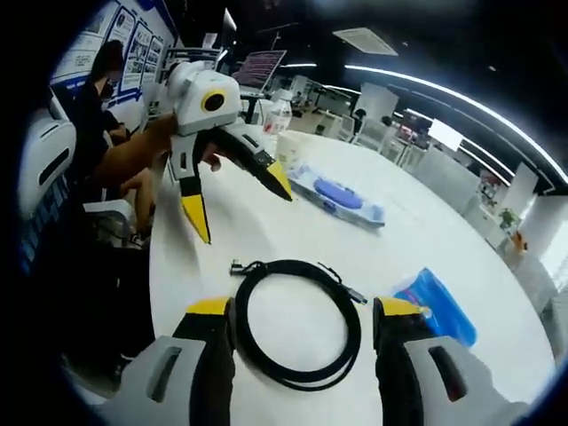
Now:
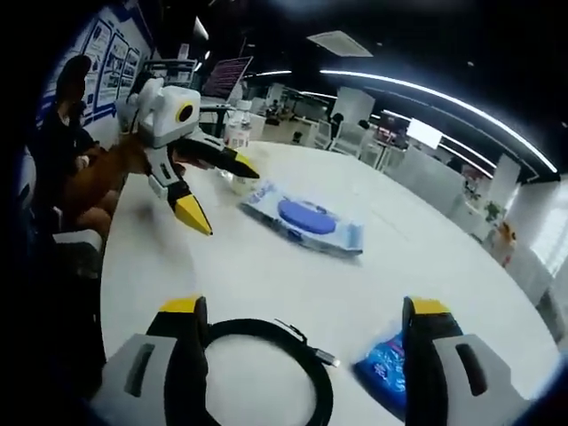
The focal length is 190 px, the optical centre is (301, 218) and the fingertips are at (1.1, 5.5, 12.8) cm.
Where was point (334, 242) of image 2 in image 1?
[361, 214]
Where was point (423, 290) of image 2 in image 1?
[435, 268]
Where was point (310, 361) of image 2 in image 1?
[342, 299]
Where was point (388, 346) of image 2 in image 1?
[406, 292]
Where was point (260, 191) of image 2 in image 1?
[298, 170]
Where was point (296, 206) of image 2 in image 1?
[329, 185]
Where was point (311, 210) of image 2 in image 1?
[342, 190]
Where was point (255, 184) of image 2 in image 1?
[294, 163]
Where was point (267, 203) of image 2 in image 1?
[305, 180]
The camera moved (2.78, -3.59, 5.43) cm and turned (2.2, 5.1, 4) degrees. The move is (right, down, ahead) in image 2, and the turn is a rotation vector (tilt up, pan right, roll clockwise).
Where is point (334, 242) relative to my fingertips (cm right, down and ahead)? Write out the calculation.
Same point in image 1: (361, 214)
Lens distortion: small
Corrected for the turn = (361, 214) rotated by (-2.2, -5.1, -4) degrees = (343, 218)
Parallax in y = 218 − 242 = -24 px
Pixels from centre = 218 − 218 = 0 px
Depth = (focal length × move down − pixels from centre × move ahead) ÷ parallax = (190 × (-3.59) − 0 × 5.43) ÷ (-24) = (-682.1 − 0) ÷ (-24) = -682.1 ÷ (-24) = 28.4 cm
Right of the camera = (x − centre x) × depth ÷ focal length = (334 − 301) × 28.4 ÷ 190 = 4.9 cm
Down from the camera = (y − centre y) × depth ÷ focal length = (242 − 218) × 28.4 ÷ 190 = 3.6 cm
Offset = (right, down, depth) − fingertips = (4.9, 3.6, 28.4) − (1.1, 5.5, 12.8) = (3.8, -1.9, 15.6) cm
Between the fingers? no
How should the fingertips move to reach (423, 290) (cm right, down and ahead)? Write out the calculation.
Same point in image 1: (435, 268)
Lens distortion: too large to triangulate
Depth by eye ≈ 26.6 cm
Right of the camera ≈ 21.4 cm
Down from the camera ≈ 12.8 cm
Offset = (right, down, depth) − fingertips = (21.4, 12.8, 26.6) − (1.1, 5.5, 12.8) = (20.3, 7.3, 13.8) cm
Between the fingers? no
